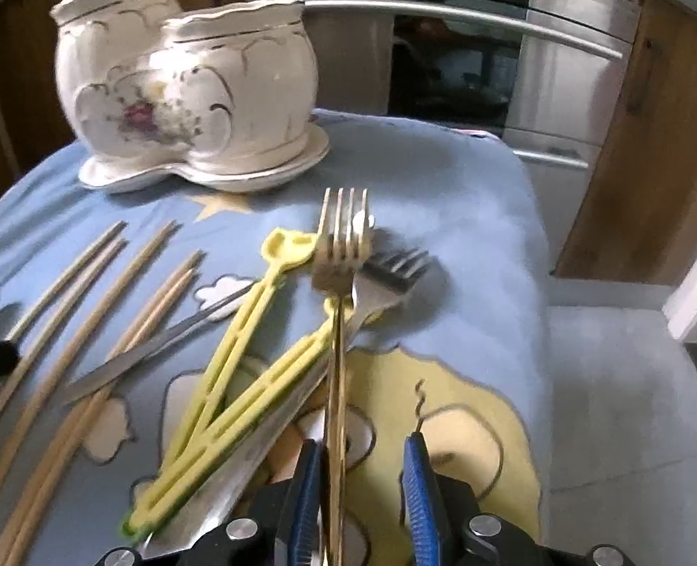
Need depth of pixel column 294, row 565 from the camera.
The camera is 62 millimetres from pixel column 294, row 565.
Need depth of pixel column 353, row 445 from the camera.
The camera is 128 millimetres from pixel column 353, row 445.
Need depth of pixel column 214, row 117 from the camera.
The camera is 196 millimetres from pixel column 214, row 117.
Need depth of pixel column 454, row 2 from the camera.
The camera is 464 millimetres from pixel column 454, row 2.
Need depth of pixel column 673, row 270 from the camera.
The camera is 805 millimetres from pixel column 673, row 270.
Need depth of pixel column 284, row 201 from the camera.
The camera is 239 millimetres from pixel column 284, row 201.
